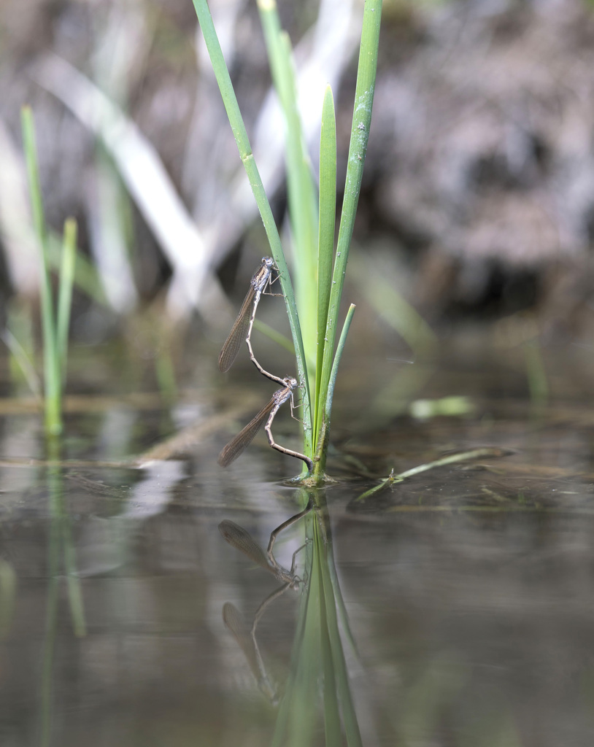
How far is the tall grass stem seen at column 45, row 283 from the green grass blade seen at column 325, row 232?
4.1 in
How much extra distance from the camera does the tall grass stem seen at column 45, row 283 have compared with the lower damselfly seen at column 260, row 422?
2.0 in
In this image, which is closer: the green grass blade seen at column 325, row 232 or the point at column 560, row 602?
the point at column 560, row 602
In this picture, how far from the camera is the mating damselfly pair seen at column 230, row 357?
10.5 in
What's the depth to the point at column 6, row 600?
7.0 in
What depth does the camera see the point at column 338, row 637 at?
6.6 in
